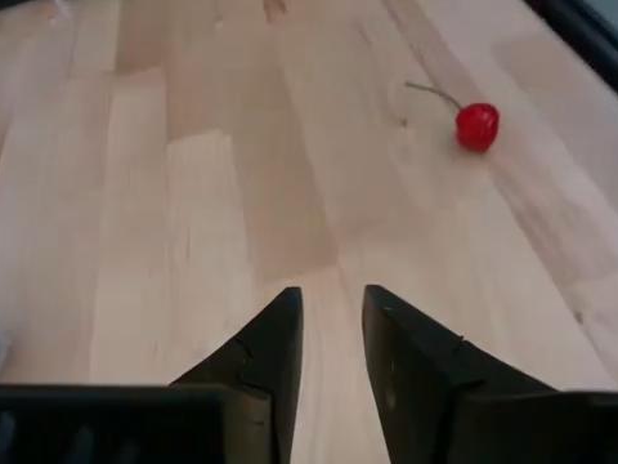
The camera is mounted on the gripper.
Which has the larger depth value, point <66, 53> or point <231, 80>? Tell me briefly. Point <66, 53>.
Can you tell how far point <177, 215> is from the camera? Answer in a sentence. It's roughly 0.256 m from the lens.
Point <8, 267> is how far from the camera? Tell me briefly. 0.253 m.
Point <157, 425> is how far from the camera? Tell me briefly. Approximately 0.035 m.
What's the distance between point <157, 425> and point <66, 53>? Answer in a sentence. It comes to 0.452 m.
distance from camera to point <344, 367>? Answer in a sentence. The camera is 0.192 m from point <344, 367>.
What is the depth value of point <131, 97>? Tell me briefly. 0.330 m or so.
